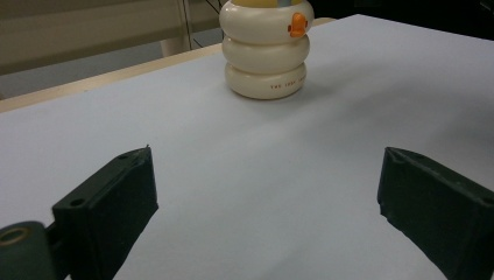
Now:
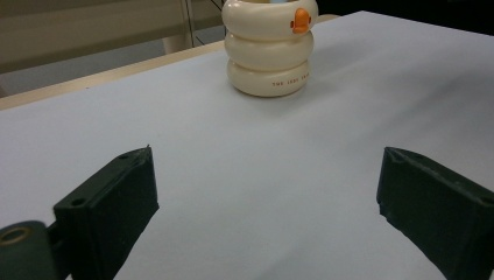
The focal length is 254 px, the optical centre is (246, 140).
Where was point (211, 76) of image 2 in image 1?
[209, 79]
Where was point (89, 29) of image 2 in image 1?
[86, 32]
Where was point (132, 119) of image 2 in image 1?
[130, 121]
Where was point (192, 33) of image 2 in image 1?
[190, 35]
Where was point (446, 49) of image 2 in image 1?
[441, 52]
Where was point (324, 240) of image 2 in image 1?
[320, 241]
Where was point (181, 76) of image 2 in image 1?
[179, 79]
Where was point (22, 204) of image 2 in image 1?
[21, 206]
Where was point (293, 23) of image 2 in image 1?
[290, 27]
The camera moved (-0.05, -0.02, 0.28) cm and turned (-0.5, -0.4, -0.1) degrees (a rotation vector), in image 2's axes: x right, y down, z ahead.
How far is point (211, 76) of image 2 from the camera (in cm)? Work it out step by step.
Match in image 1: (209, 79)
Lens distortion: small
With the camera's turn undone = (209, 79) rotated by (0.5, 0.4, 0.1) degrees = (211, 77)
Shift in y = 77 - 76 = 1 px, too small to triangulate
Estimated depth ≈ 35.7 cm
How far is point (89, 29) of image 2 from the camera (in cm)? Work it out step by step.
Match in image 1: (86, 32)
Lens distortion: small
With the camera's turn undone = (86, 32) rotated by (0.5, 0.4, 0.1) degrees = (88, 30)
Shift in x = 88 - 89 = -1 px, too small to triangulate
Estimated depth ≈ 138.1 cm
